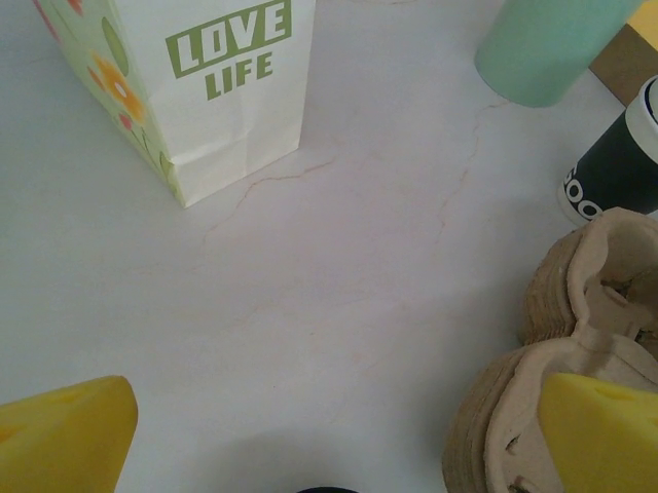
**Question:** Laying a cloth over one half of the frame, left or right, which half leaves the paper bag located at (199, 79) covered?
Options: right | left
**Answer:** left

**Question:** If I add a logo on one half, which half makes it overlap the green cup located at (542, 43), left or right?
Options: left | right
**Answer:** right

